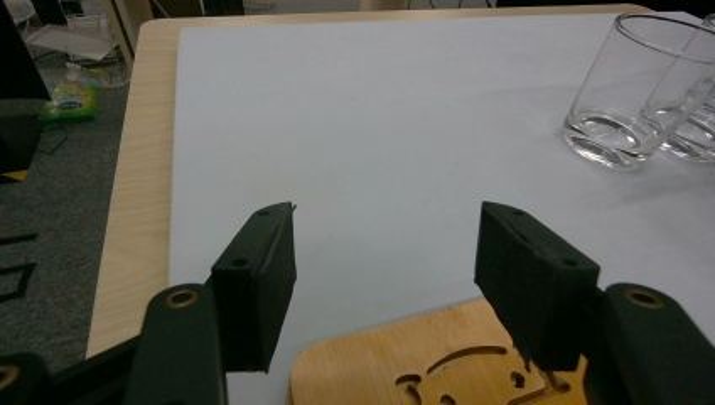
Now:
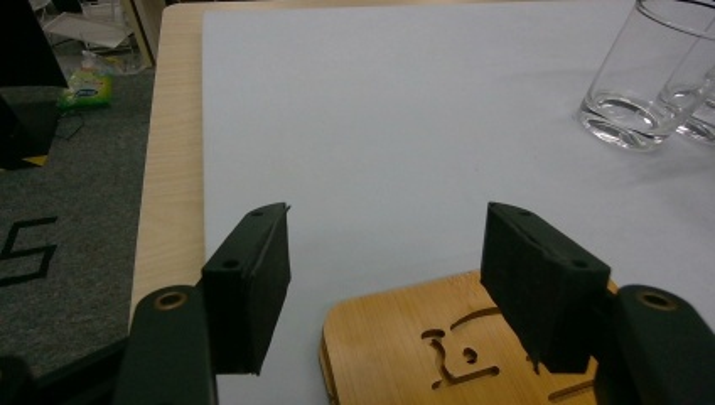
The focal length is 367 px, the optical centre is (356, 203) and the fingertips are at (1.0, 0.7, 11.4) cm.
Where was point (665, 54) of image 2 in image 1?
[645, 73]
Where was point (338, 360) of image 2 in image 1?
out of view
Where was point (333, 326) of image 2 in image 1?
[300, 373]
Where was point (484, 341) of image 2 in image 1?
[463, 387]
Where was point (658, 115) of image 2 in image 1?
[641, 133]
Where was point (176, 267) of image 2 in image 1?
[138, 304]
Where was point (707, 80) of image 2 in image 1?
[689, 97]
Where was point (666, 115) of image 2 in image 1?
[649, 133]
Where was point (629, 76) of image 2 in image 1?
[612, 93]
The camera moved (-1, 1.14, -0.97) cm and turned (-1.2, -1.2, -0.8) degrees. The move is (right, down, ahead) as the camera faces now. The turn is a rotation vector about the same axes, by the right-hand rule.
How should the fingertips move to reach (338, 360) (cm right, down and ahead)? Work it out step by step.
Match in image 1: out of view, so can't triangulate
Estimated depth ≈ 14.6 cm
Right of the camera = (x - centre x) × depth / focal length = (338 - 356) × 14.6 / 367 = -0.7 cm
Down from the camera = (y - centre y) × depth / focal length = (360 - 203) × 14.6 / 367 = 6.2 cm
From the fingertips = (right, down, depth) - fingertips = (-0.7, 6.2, 14.6) - (1.0, 0.7, 11.4) = (-1.7, 5.5, 3.2) cm
Between the fingers? no
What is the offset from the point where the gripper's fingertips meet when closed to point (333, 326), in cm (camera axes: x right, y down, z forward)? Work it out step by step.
Match in image 1: (300, 373)
Lens distortion: small
Corrected for the turn = (300, 373) rotated by (1.2, 1.2, 0.8) degrees = (306, 363)
Disparity in y = 363 - 326 = 37 px
Pixels from centre = 363 - 203 = 160 px
Depth = (focal length × move down - pixels from centre × move ahead) / disparity = (367 × 1.14 - 160 × (-0.97)) / 37 = (418.38 - (-155.2)) / 37 = 573.58 / 37 = 15.5 cm
Right of the camera = (x - centre x) × depth / focal length = (333 - 356) × 15.5 / 367 = -1.0 cm
Down from the camera = (y - centre y) × depth / focal length = (326 - 203) × 15.5 / 367 = 5.2 cm
From the fingertips = (right, down, depth) - fingertips = (-1.0, 5.2, 15.5) - (1.0, 0.7, 11.4) = (-2.0, 4.5, 4.1) cm
Between the fingers? no
